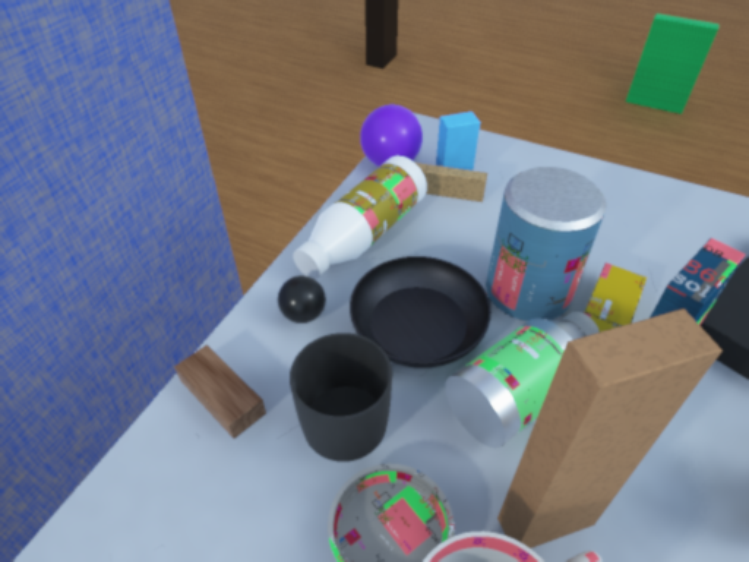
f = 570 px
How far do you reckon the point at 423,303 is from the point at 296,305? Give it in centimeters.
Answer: 11.1
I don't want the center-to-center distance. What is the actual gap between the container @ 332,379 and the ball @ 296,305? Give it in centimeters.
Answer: 5.6
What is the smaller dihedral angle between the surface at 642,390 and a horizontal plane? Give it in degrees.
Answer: 90
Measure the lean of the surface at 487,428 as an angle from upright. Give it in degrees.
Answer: 0
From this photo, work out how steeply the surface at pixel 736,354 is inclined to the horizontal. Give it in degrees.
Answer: 90
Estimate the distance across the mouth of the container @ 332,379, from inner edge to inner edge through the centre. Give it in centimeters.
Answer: 6.3
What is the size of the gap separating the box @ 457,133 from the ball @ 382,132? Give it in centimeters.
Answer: 2.0
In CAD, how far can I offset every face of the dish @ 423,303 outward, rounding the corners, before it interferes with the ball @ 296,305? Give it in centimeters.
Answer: 2.1
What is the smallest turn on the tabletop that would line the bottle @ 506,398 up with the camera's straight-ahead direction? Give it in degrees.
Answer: 52
